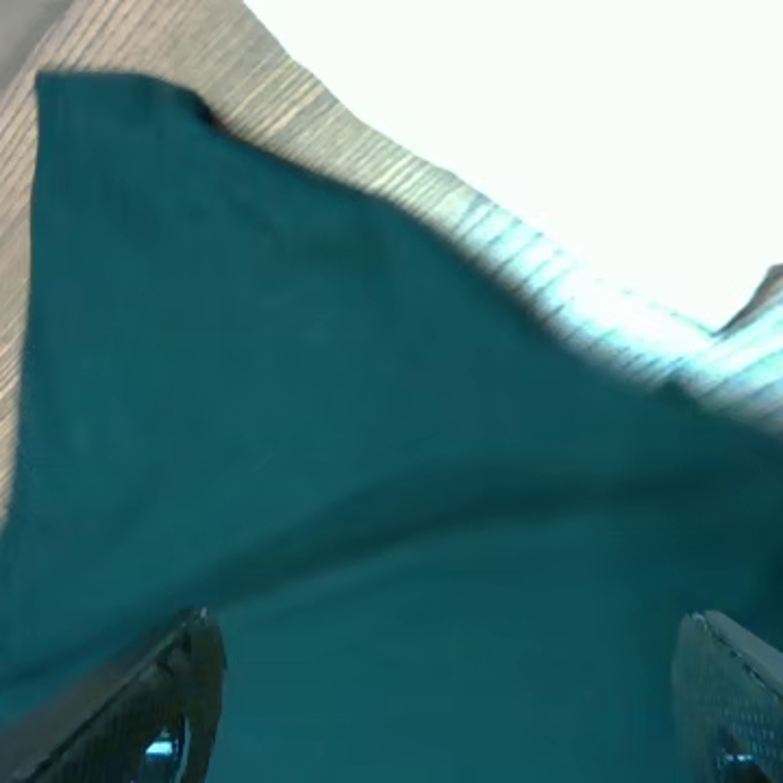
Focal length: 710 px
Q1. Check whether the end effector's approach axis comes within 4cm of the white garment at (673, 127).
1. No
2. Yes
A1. 1

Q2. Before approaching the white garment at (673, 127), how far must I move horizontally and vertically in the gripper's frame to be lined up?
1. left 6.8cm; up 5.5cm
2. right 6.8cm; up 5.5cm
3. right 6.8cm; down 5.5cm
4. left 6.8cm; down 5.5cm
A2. 2

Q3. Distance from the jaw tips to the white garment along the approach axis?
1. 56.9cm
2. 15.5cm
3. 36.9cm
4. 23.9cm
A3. 2

